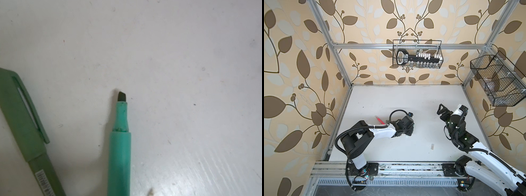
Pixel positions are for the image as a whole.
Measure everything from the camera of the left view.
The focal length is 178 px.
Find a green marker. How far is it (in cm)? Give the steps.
Pixel: (118, 170)
Endpoints: (108, 179), (130, 180)
Span in pixels = √((130 - 108)² + (180 - 179)²) = 22 px
Physical span ≈ 1.4 cm
Depth = focal length × physical span / span in pixels = 178 × 1.4 / 22 = 11.3 cm
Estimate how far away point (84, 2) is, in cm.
13.3
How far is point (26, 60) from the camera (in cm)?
12.0
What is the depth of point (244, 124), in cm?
14.6
